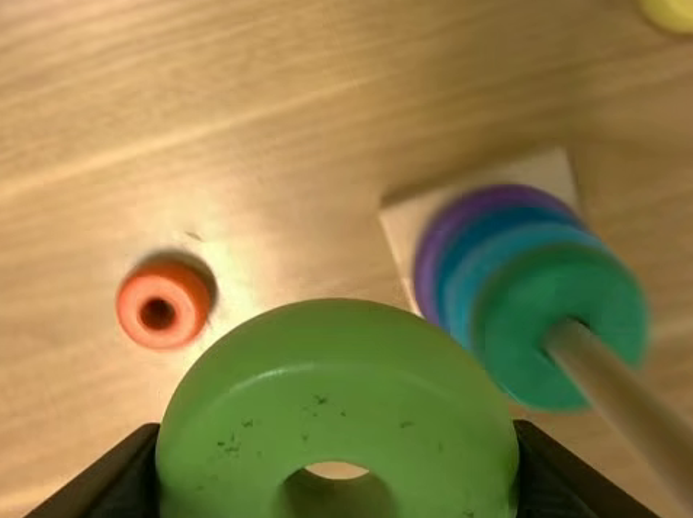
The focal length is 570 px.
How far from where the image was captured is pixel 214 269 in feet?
0.91

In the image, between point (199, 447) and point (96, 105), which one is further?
point (96, 105)

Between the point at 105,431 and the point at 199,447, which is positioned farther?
the point at 105,431

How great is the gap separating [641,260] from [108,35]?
0.27m

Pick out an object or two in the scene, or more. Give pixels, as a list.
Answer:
- light green ring (339, 386)

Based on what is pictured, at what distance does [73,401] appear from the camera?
0.30 metres

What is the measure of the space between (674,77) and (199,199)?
224 millimetres

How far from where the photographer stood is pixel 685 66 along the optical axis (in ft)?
0.84

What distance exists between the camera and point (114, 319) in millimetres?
283

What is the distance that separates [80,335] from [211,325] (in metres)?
0.07

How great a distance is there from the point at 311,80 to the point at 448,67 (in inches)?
2.40

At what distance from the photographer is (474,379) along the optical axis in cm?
7.8

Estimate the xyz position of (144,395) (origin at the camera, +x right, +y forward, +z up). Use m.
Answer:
(-0.106, 0.296, -0.072)

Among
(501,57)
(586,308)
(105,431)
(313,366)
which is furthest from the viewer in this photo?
(105,431)

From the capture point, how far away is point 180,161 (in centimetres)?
26.1

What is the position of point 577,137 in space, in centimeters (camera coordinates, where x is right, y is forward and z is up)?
(10.6, 26.3, 5.6)

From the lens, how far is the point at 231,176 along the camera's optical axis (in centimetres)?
26.4

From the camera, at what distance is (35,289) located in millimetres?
277
